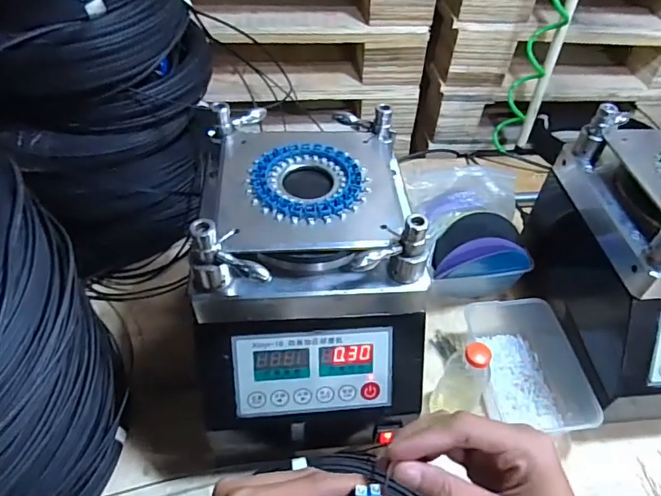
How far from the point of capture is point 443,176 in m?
0.68

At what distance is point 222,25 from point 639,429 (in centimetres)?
88.1

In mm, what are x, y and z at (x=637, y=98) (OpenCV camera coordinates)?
(681, -330, 994)

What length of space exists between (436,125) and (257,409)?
0.76 meters

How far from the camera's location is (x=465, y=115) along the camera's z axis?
1.02 meters

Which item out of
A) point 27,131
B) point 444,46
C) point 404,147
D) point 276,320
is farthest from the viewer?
point 404,147

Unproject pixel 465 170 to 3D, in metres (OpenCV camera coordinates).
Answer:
(0.198, -0.113, 0.672)

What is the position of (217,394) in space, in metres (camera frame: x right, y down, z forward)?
(-0.106, 0.139, 0.454)

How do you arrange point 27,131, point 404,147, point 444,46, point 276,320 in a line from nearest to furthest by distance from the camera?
point 276,320 < point 27,131 < point 444,46 < point 404,147

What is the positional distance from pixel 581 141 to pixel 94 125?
605mm

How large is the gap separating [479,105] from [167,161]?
665 mm

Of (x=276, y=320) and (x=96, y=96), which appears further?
(x=96, y=96)

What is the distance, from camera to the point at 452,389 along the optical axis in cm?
56.0

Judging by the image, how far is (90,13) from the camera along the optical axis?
53.3 cm

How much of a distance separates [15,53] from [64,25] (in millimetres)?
61

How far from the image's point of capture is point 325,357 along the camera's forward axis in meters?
0.46

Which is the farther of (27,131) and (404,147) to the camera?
(404,147)

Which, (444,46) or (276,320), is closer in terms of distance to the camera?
(276,320)

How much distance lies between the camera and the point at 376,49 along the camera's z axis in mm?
894

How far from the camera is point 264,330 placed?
1.474 feet

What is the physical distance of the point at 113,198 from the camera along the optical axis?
0.65m

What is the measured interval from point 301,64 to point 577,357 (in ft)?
2.59

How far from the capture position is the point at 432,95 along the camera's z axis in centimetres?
99.6
